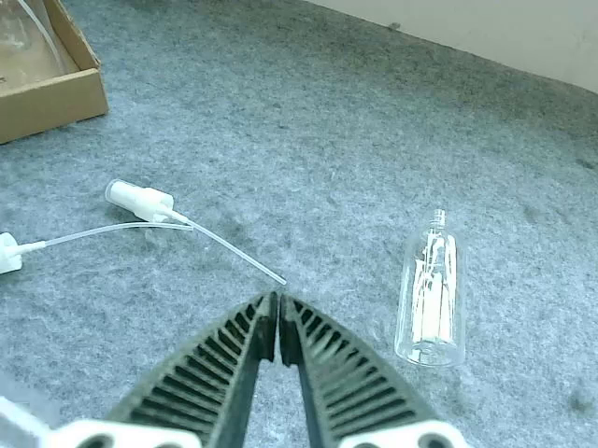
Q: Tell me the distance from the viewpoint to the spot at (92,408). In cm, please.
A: About 22.6 cm
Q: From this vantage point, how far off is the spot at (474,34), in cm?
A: About 47.0 cm
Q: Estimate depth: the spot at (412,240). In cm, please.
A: About 32.6 cm
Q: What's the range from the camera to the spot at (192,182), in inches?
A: About 12.5 in
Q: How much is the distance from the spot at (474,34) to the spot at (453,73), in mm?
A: About 56 mm
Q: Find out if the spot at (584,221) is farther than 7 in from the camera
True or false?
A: True
